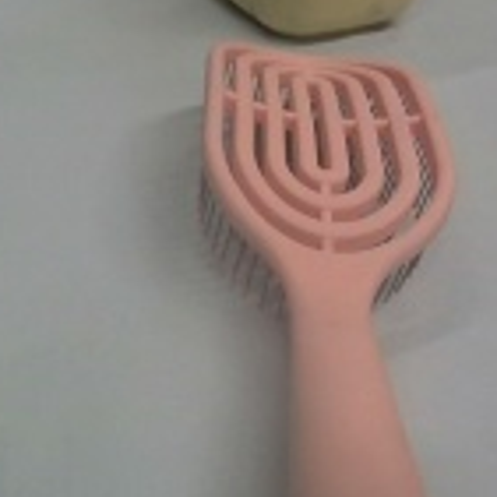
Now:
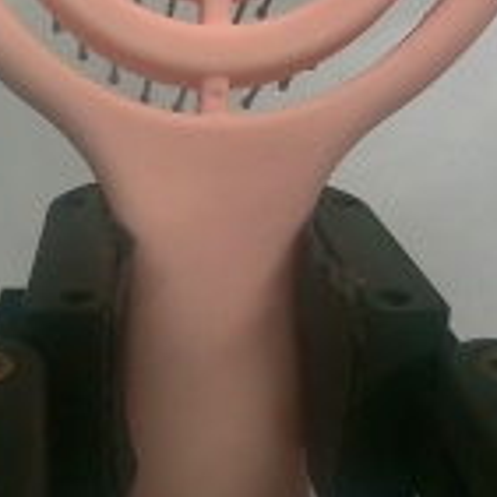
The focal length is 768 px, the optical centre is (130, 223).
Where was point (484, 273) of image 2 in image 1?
out of view
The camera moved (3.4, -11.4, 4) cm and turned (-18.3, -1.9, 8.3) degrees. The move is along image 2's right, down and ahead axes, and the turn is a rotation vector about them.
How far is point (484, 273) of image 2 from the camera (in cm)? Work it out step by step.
In image 1: out of view, so can't triangulate
Depth ≈ 19.8 cm
